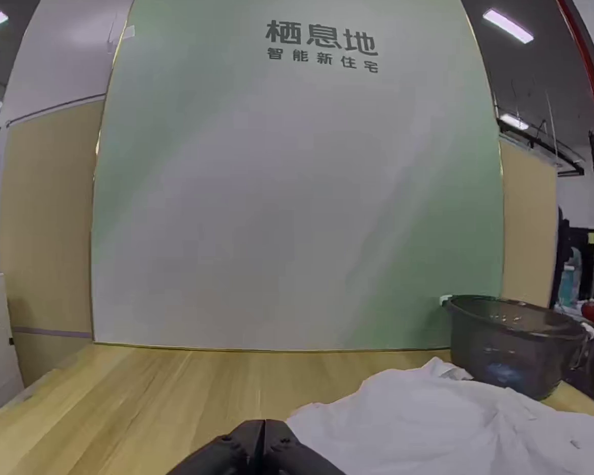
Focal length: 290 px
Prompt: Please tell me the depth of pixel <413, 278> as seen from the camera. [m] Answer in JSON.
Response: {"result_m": 0.700}

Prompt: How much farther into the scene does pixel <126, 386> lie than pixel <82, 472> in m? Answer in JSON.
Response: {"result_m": 0.215}

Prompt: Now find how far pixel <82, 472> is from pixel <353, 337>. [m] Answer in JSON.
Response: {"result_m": 0.618}

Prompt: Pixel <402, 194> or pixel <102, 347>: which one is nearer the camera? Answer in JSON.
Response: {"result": "pixel <102, 347>"}

